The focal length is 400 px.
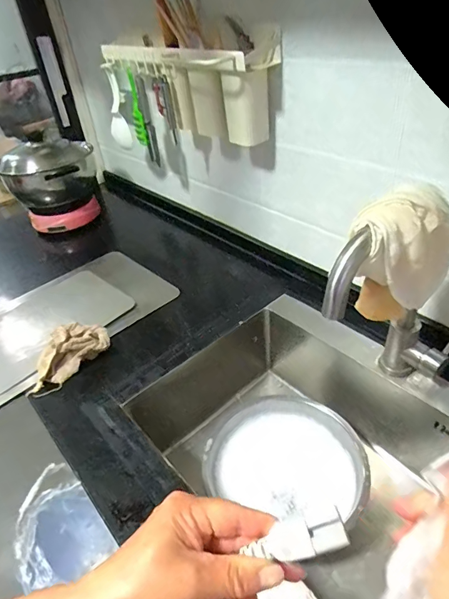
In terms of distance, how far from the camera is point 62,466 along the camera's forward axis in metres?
0.641

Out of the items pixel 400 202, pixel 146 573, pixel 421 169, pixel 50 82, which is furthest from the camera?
pixel 50 82

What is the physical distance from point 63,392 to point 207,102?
619 mm

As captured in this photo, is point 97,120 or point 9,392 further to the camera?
point 97,120

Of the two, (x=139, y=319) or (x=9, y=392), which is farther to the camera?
(x=139, y=319)

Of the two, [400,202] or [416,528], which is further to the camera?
[400,202]

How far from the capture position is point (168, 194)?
113.6 cm

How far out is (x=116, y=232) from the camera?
3.834ft

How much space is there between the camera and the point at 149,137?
96.7 centimetres

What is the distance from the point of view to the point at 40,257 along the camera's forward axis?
3.832 feet

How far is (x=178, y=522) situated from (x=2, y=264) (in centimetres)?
111.6

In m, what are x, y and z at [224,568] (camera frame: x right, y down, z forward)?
(0.000, 0.159, 0.238)

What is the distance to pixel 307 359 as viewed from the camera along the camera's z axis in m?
0.899

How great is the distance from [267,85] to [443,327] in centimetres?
50.6

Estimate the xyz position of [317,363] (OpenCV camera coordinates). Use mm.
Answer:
(205, 141, 891)

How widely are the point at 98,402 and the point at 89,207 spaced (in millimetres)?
656

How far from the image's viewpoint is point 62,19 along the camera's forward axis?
1096 mm

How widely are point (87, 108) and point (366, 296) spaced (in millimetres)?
1179

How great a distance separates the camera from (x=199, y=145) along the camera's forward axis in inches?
37.58

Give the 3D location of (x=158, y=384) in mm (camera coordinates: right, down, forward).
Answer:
(-116, 151, 715)

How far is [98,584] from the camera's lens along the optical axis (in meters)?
0.236

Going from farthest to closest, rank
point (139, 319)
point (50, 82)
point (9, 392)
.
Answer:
1. point (50, 82)
2. point (139, 319)
3. point (9, 392)

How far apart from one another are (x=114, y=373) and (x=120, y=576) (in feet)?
1.677
